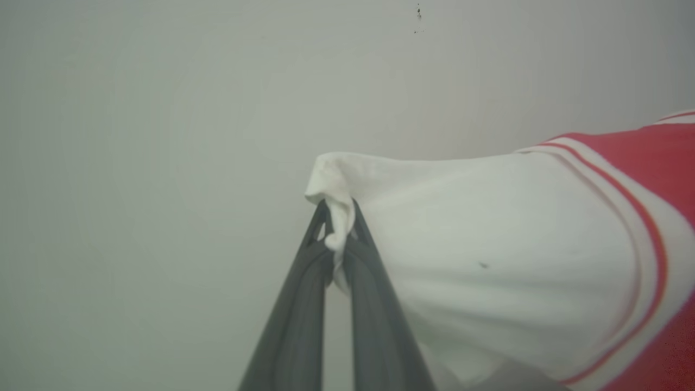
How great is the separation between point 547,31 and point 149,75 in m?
0.553

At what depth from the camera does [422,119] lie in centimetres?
42.1

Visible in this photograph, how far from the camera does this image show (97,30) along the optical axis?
12.60 inches

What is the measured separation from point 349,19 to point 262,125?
0.190m

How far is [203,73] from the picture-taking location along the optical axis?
0.357 meters

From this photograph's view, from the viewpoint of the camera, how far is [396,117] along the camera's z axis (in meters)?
0.414

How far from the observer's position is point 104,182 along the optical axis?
361 millimetres

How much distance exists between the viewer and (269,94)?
37.9cm

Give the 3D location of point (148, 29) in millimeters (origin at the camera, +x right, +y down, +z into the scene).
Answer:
(-252, -199, 330)

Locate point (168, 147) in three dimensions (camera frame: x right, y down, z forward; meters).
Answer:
(-0.249, -0.054, 0.370)

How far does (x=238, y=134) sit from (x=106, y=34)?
0.199 metres

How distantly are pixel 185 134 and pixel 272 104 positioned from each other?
0.129m

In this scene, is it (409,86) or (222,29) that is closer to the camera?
(222,29)

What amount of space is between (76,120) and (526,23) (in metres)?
0.630

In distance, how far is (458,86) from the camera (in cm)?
40.8

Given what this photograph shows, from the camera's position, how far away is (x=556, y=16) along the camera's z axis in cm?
35.9

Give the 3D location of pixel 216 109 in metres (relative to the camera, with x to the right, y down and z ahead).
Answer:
(-0.181, -0.107, 0.372)

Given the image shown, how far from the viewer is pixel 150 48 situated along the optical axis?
1.107 feet

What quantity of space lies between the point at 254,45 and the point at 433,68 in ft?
0.834
